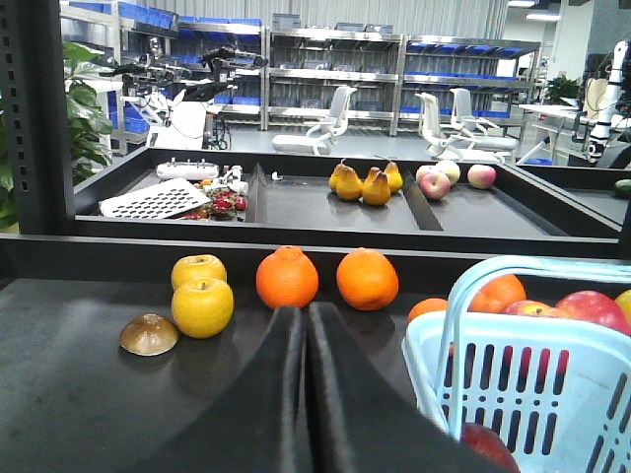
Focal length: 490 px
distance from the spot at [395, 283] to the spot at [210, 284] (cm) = 27.3
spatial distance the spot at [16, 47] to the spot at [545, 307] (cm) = 80.8
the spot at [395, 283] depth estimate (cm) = 73.2
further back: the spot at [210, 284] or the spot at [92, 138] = spot at [92, 138]
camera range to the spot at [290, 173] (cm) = 154.2
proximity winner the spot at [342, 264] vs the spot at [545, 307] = spot at [545, 307]
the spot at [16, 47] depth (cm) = 71.4
